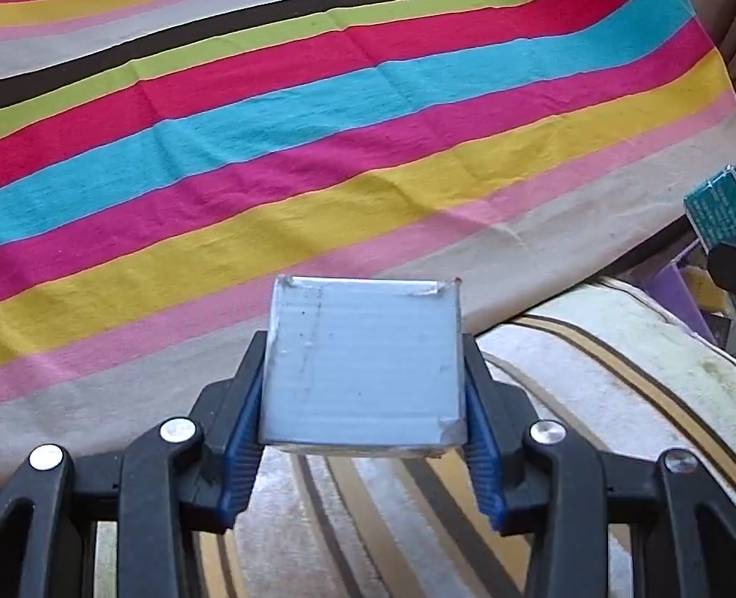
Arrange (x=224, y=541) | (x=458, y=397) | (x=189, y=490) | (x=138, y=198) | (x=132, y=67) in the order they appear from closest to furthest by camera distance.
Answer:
(x=189, y=490) < (x=458, y=397) < (x=224, y=541) < (x=138, y=198) < (x=132, y=67)

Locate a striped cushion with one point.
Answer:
(434,545)

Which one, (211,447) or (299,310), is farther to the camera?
(299,310)

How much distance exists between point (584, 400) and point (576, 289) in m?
0.121

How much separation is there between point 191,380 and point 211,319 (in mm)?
36

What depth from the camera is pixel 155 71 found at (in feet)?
1.094

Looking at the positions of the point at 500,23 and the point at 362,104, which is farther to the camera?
the point at 500,23

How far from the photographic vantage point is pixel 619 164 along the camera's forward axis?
314mm

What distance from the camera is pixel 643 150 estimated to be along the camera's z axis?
1.067 feet

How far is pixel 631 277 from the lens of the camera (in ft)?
0.937

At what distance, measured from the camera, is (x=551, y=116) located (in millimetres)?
331

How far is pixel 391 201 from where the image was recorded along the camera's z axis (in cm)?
28.2

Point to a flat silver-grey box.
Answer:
(364, 365)

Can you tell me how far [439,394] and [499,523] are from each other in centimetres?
3.4

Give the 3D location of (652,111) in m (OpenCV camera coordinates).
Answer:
(0.268, -0.165, 0.350)

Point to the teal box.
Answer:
[735,214]

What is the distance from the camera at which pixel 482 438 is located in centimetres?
8.5

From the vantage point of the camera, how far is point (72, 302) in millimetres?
236

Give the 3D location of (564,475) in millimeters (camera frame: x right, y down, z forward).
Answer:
(33, 31, 70)

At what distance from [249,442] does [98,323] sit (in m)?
0.194
